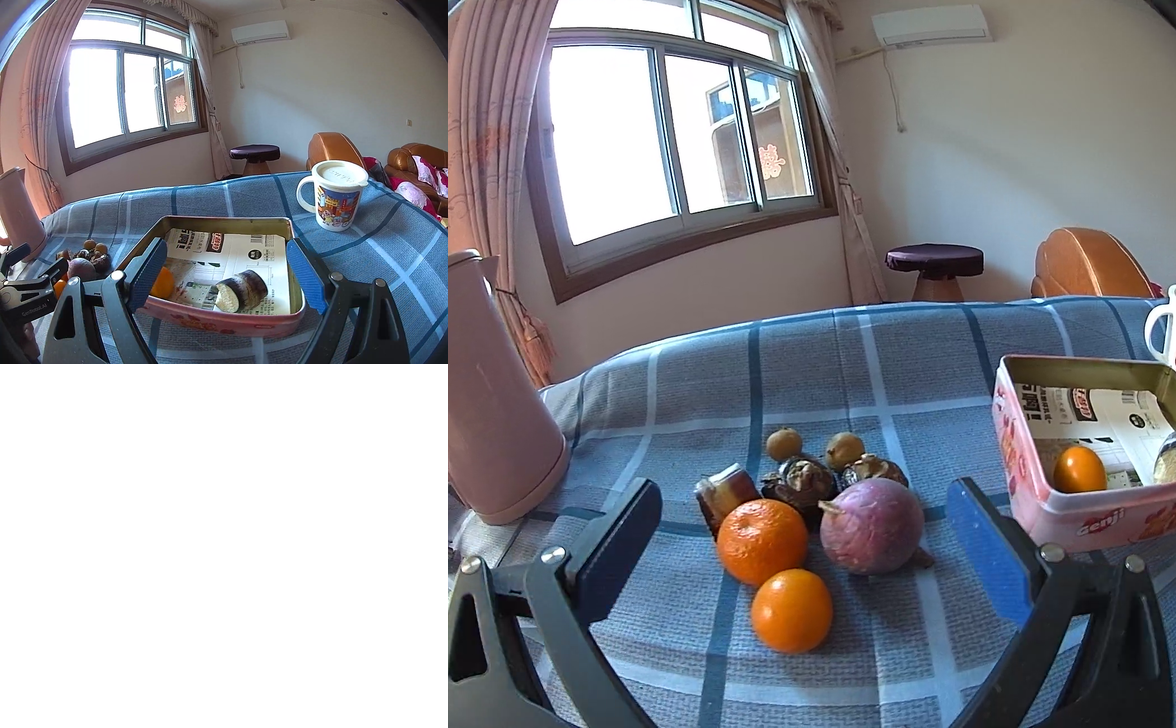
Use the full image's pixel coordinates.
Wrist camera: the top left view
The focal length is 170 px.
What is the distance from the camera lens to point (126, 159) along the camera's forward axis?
4.005 ft

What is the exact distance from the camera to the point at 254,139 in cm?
236.4

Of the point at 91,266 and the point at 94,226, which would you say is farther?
the point at 94,226

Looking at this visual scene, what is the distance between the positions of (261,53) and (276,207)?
2.483 metres

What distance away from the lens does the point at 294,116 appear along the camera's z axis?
2014 millimetres

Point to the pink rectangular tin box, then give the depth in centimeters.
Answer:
(224,319), 11.2 centimeters

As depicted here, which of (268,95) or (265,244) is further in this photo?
(268,95)

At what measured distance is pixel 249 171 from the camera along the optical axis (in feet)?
6.635

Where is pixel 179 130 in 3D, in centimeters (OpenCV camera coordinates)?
(-52.8, -69.9, 179.5)

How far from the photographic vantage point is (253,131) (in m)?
2.327

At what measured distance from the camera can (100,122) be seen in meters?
1.009

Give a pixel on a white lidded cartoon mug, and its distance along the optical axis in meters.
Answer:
[333,196], 0.216 meters

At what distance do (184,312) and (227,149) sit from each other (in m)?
2.539

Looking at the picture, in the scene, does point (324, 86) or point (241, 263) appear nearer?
point (241, 263)

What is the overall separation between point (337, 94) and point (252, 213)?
2347 mm

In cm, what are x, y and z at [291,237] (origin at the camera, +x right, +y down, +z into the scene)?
(8.8, 6.0, 21.3)

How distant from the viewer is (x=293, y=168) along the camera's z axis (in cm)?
231.3

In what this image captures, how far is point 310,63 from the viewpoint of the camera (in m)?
1.586

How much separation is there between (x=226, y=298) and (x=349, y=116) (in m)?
2.510
